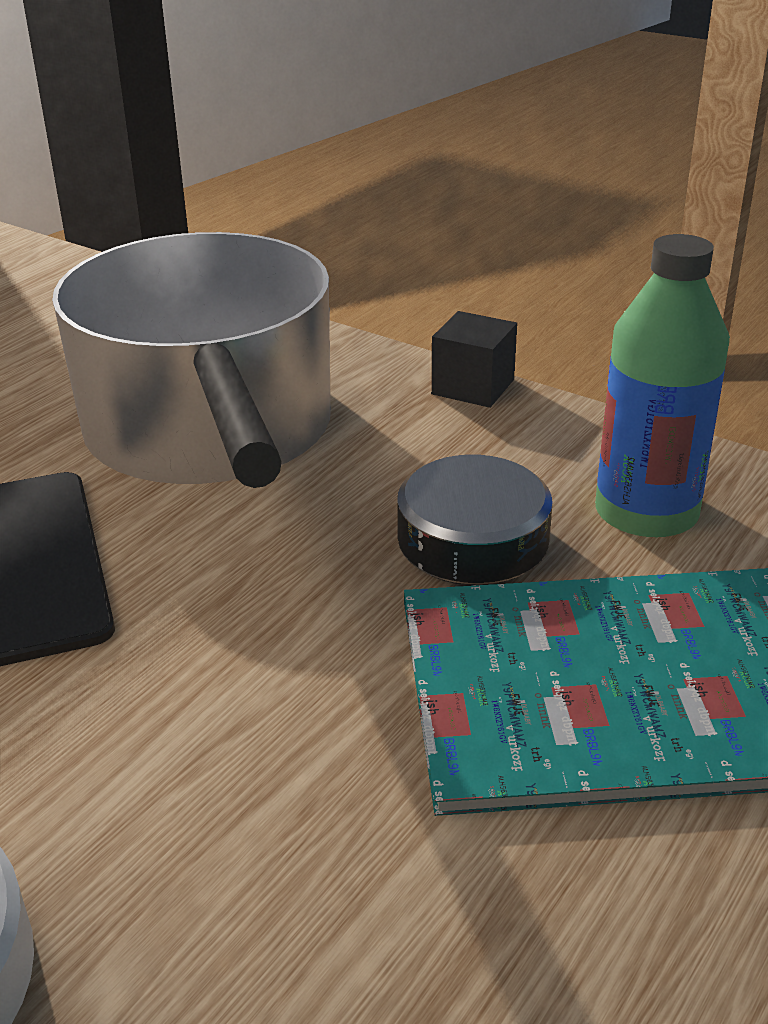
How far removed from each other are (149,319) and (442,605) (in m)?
0.341

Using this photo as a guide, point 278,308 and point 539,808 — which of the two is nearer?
point 539,808

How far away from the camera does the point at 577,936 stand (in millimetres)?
454

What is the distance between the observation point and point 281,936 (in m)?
0.456

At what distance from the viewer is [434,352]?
78.6cm

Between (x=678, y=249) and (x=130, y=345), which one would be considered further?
(x=130, y=345)

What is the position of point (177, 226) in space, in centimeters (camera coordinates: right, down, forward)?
(-45.6, -63.1, 259.5)

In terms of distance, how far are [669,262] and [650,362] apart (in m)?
0.051

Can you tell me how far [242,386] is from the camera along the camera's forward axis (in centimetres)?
59.6

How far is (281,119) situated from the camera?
146.07 inches

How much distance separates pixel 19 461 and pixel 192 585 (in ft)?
0.590

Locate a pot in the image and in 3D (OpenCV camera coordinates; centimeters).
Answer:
(160,384), at (-12.9, -7.3, 67.7)

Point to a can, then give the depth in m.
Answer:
[474, 519], 0.623 m

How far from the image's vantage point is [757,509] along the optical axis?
68.7 cm

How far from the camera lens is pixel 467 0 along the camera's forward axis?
13.640ft

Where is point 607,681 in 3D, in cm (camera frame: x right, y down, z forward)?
(10.6, 8.0, 55.7)

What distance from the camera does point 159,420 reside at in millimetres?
692

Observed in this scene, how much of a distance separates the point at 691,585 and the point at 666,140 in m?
3.527

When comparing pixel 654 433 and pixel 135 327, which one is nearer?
pixel 654 433
